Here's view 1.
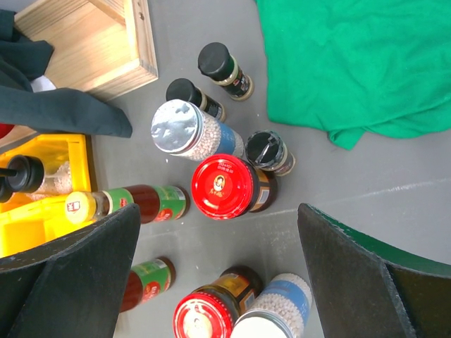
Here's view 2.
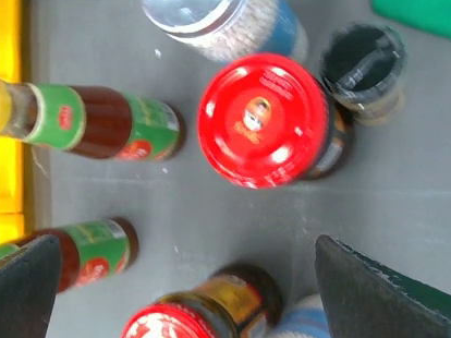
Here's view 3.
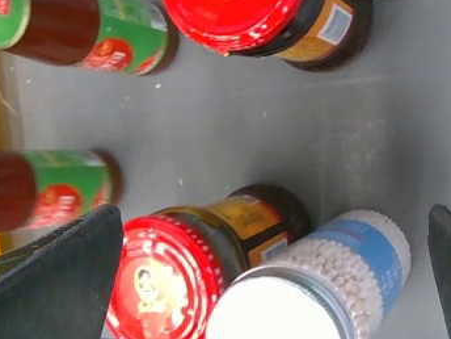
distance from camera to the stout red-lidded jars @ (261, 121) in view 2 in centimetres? approx. 21.0 cm
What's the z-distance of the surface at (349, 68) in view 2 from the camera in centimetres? approx. 22.2 cm
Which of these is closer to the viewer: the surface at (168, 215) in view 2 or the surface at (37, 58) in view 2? the surface at (168, 215) in view 2
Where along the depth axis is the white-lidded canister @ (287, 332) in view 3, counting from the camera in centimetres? approx. 18.8 cm
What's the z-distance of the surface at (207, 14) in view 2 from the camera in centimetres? approx. 20.7 cm
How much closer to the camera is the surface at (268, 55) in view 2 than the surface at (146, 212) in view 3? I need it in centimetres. 19.1 cm
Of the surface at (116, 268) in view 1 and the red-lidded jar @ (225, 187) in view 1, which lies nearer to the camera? the surface at (116, 268) in view 1
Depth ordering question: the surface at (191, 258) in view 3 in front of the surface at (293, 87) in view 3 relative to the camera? yes
